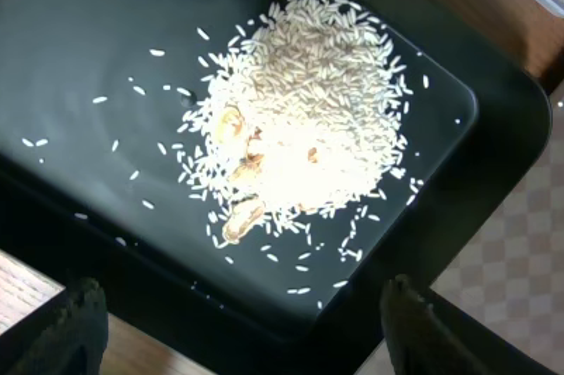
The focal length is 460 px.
Measured sideways from the fingers, the position of the black tray at <270, 344> is 1.6 cm to the right.
The approach depth from the fingertips to the black tray at <270, 344> is about 10.2 cm.
